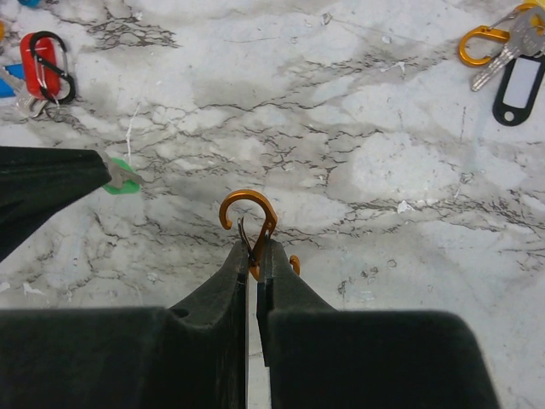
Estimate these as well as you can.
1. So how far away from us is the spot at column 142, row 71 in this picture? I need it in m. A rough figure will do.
~0.24 m
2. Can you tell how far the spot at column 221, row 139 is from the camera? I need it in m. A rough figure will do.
~0.23 m
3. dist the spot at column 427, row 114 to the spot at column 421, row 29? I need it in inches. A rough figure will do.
~2 in
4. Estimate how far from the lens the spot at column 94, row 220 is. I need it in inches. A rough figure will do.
~10 in
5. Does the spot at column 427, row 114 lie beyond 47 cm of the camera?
no
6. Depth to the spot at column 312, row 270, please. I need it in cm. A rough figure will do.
~22 cm
